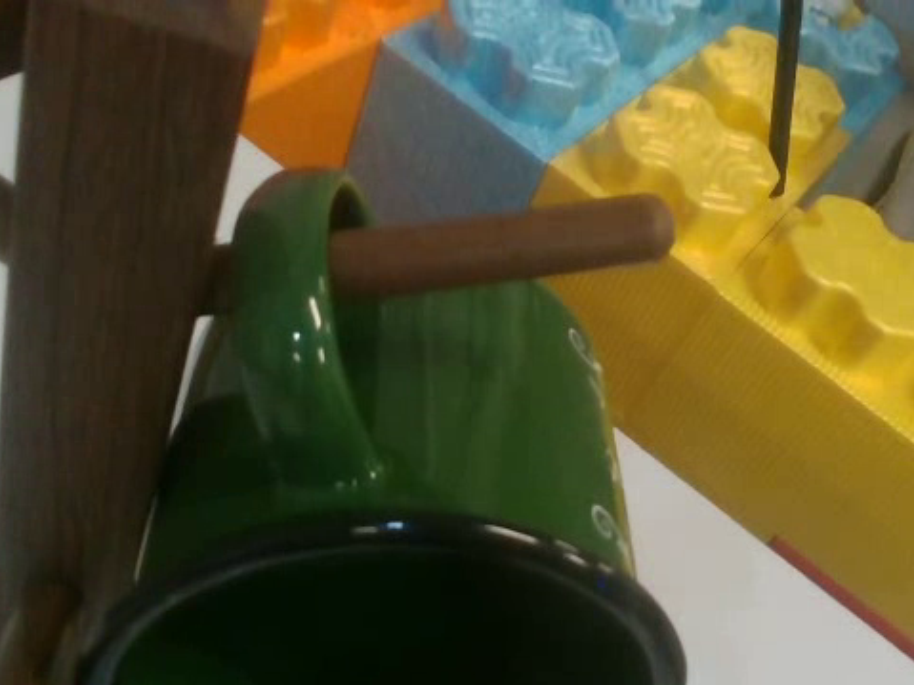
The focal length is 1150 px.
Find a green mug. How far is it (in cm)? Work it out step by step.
Location: (378, 434)
Edge pixels: (166, 463), (678, 641)
Apparent span = sqrt((678 - 166)**2 + (641 - 463)**2) = 542 px
Physical span ~ 8.3 cm
Depth = focal length * physical span / apparent span = 1150 * 8.3 / 542 = 17.6 cm
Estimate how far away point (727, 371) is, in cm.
83.6
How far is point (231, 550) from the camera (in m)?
0.149
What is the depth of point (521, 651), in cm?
20.3
